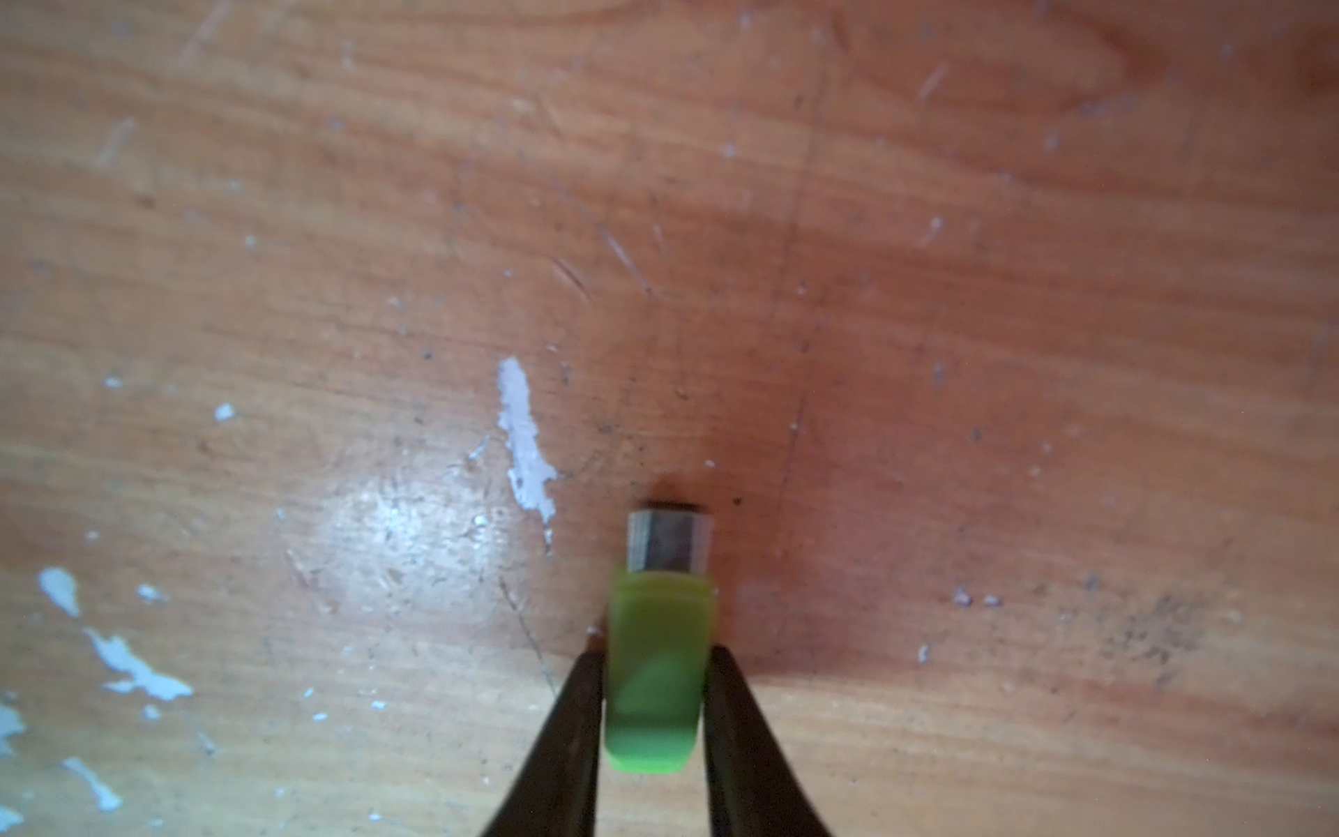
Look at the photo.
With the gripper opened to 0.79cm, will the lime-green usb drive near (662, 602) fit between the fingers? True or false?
False
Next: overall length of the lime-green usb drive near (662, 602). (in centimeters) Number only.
4.8
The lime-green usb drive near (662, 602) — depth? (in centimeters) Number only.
8.3
